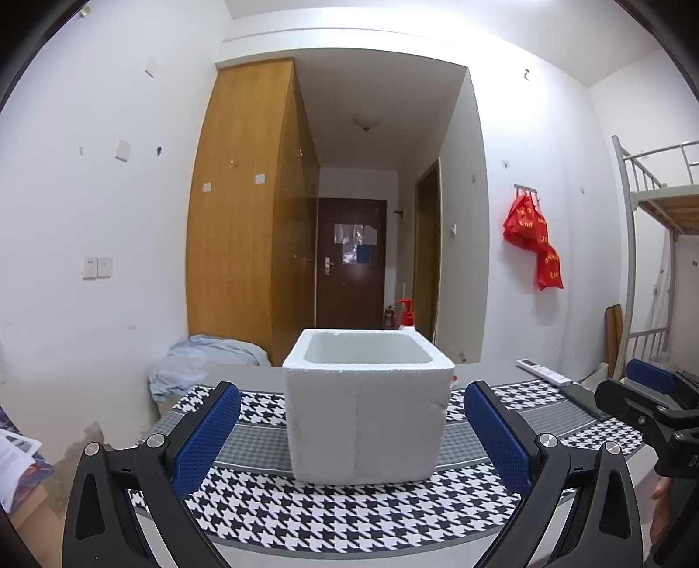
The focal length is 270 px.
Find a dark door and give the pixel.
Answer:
x=350, y=262
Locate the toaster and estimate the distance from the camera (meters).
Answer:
Can't see any toaster.
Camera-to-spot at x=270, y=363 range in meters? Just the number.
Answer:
1.54
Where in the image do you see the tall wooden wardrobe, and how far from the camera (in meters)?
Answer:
x=249, y=219, 1.45m
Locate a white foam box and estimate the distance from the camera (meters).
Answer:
x=366, y=406, 0.26m
